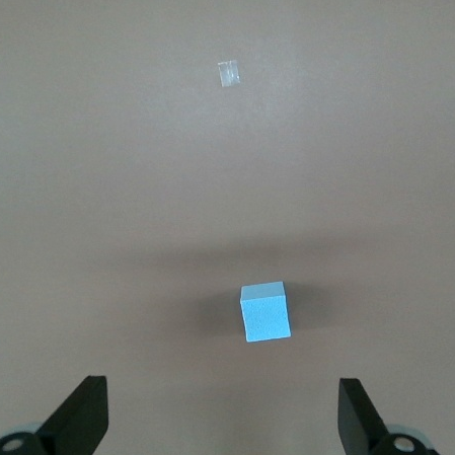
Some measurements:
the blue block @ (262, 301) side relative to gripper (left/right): right
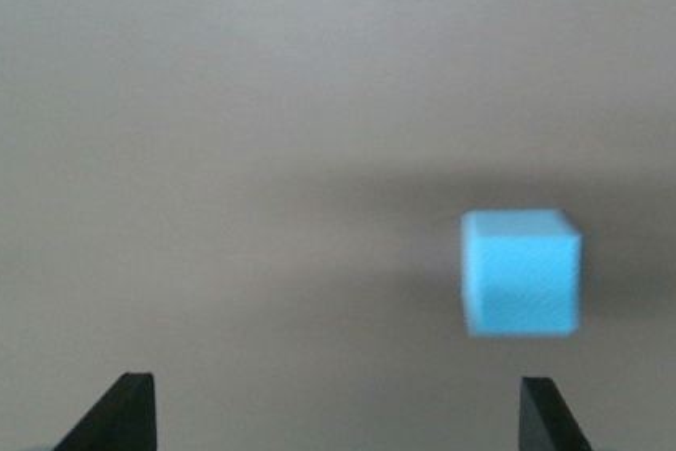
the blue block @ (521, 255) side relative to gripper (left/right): right
